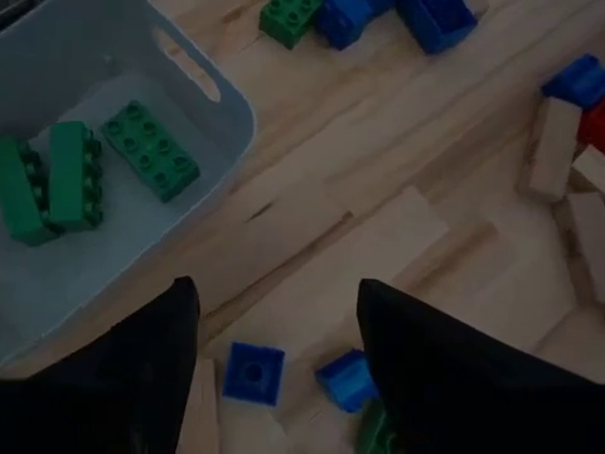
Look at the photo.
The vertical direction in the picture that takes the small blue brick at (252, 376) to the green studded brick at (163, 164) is up.
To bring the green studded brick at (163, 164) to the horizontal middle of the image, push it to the right.
